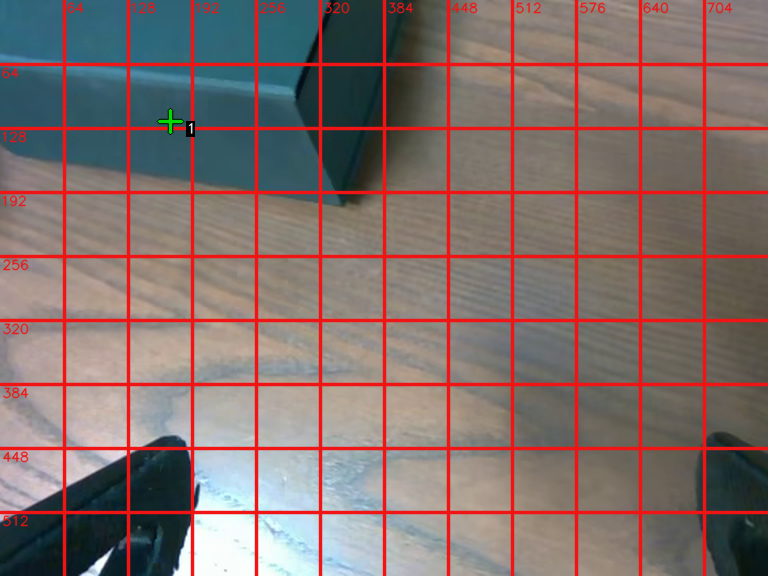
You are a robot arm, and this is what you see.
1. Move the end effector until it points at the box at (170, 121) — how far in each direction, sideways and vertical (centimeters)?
Left 11.7 centimetres and up 4.3 centimetres.
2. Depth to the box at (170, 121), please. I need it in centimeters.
22.4 centimetres.
